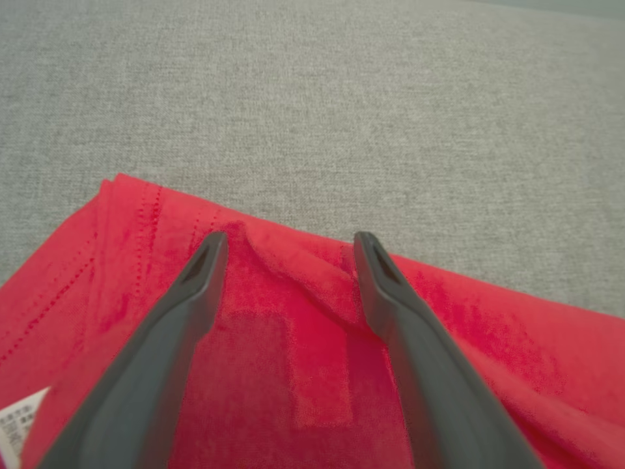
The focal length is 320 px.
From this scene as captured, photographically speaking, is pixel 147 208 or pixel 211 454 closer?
pixel 211 454

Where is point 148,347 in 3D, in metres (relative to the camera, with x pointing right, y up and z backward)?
(-0.034, -0.023, -0.062)

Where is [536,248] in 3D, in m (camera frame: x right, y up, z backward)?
(0.094, -0.006, -0.143)

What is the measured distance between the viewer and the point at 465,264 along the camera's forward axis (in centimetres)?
13.5

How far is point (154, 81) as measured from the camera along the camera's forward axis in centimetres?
14.1

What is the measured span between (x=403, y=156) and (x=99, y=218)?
0.13 m

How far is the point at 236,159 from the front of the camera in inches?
5.23

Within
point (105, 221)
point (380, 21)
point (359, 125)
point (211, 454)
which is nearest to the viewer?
point (211, 454)

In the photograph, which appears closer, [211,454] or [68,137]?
[211,454]

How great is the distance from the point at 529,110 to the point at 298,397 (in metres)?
0.18

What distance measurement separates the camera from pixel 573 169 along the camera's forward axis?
0.535ft

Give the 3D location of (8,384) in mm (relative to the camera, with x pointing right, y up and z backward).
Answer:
(-92, -46, -84)

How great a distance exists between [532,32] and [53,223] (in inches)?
11.16

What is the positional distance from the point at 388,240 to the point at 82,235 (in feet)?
0.39

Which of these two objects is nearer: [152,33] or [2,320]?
[2,320]

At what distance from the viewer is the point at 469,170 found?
151 mm

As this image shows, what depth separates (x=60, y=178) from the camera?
0.12 m

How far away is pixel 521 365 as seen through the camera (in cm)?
11.5

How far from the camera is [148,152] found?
0.13 m

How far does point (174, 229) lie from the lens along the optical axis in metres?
0.11

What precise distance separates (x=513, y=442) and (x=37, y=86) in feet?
0.67

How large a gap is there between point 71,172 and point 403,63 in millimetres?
170

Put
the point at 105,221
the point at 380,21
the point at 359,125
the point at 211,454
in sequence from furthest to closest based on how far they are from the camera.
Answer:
the point at 380,21, the point at 359,125, the point at 105,221, the point at 211,454
